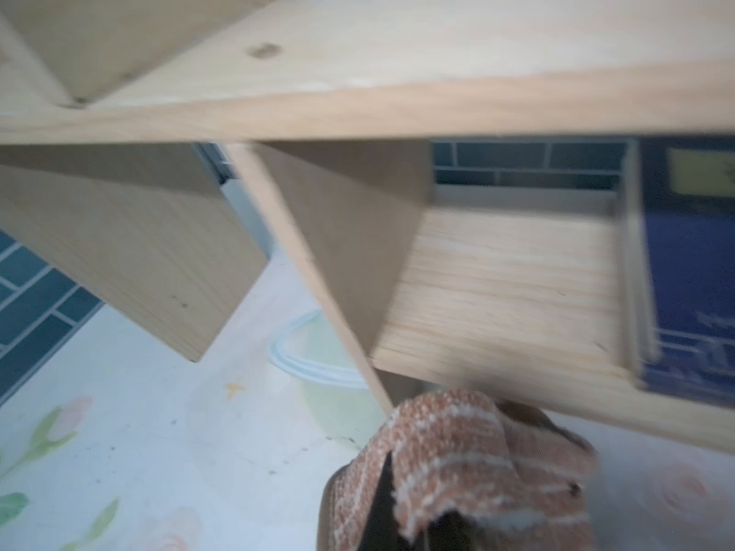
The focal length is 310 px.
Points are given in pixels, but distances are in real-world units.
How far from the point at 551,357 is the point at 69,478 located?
0.441m

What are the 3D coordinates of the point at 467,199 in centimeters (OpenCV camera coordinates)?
(7.7, -5.3, 22.8)

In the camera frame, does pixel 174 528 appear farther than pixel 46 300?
No

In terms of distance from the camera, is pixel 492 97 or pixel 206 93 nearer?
pixel 492 97

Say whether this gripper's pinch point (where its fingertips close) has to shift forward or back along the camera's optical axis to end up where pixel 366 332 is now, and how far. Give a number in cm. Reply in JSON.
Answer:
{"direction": "forward", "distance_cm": 7.3}

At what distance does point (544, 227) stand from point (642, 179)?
0.179ft

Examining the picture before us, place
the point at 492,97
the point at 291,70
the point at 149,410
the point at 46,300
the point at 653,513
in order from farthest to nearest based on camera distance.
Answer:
the point at 46,300 → the point at 149,410 → the point at 653,513 → the point at 291,70 → the point at 492,97

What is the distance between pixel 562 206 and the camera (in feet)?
0.654

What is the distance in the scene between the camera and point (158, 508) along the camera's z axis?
0.279 meters

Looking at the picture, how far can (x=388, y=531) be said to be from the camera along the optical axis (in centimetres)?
6.1

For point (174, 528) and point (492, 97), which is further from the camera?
point (174, 528)

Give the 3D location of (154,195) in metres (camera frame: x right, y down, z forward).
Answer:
(-0.191, -0.067, 0.305)

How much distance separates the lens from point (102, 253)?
11.00 inches

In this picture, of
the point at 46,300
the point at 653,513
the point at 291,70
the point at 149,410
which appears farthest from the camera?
the point at 46,300

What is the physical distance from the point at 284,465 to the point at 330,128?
0.275m

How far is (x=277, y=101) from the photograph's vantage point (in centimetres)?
7.9

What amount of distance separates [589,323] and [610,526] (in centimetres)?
14.6

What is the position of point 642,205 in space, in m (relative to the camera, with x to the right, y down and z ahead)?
(0.143, -0.034, 0.147)

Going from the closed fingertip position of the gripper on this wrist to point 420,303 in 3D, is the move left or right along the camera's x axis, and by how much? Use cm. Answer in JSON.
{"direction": "right", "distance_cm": 2.2}

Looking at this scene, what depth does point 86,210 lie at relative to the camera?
0.871 ft

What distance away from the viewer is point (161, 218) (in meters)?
0.313

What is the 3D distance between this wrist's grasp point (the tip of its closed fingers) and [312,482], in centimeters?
20.1

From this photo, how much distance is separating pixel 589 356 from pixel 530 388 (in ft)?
0.108

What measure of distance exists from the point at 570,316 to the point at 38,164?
35.3 cm

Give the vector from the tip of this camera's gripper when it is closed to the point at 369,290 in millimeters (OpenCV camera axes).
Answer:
(-8, -46, 72)

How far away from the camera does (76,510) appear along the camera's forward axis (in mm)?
300

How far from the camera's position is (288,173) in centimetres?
10.8
